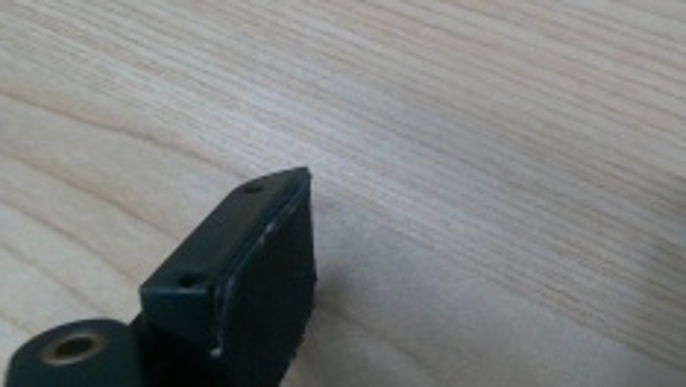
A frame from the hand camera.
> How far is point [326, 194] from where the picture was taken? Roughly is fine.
The depth of point [326, 194] is 12 centimeters.
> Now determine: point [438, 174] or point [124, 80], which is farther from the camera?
Comparing how far point [438, 174] and point [124, 80] are from the camera, the farther is point [124, 80].
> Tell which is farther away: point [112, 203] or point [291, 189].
Between point [112, 203] and point [291, 189], the greater distance from the camera belongs to point [112, 203].
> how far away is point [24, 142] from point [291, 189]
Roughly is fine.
As the crow flies, point [291, 189] to point [24, 142] is 7 centimeters.
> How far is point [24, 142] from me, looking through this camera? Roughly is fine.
From the viewpoint of this photo, point [24, 142] is 13 centimeters away.
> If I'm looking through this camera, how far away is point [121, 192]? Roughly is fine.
Point [121, 192] lies at roughly 12 centimeters from the camera.
